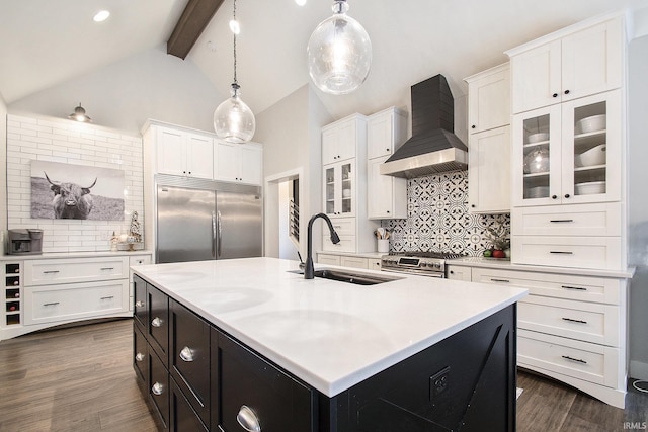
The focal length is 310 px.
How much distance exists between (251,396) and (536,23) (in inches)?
132

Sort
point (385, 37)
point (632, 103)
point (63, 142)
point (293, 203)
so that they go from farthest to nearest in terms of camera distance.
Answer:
point (293, 203) → point (63, 142) → point (385, 37) → point (632, 103)

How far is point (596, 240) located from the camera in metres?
2.14

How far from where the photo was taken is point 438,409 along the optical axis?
0.92 m

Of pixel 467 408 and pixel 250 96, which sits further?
pixel 250 96

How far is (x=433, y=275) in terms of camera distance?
291 centimetres

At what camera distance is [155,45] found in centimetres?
468

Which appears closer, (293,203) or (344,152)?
(344,152)

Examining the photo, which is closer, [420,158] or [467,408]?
[467,408]

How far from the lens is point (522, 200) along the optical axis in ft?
8.23

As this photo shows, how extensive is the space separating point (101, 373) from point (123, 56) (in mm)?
4098

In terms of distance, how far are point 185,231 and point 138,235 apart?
652 mm

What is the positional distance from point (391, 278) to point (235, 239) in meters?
3.59

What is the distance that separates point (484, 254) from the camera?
303 centimetres

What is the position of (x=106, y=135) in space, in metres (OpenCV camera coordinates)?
(-3.00, -1.12, 4.31)

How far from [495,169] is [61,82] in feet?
17.2

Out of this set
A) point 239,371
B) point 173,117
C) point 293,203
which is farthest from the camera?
point 293,203

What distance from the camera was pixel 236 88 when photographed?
8.02 feet

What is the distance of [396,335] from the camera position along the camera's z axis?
31.2 inches

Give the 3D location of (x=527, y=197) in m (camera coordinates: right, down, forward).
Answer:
(1.63, -0.15, 2.50)

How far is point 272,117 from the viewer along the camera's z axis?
5109mm

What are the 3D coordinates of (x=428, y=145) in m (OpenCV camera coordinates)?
(1.06, -0.71, 3.14)

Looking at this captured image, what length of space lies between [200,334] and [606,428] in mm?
2308
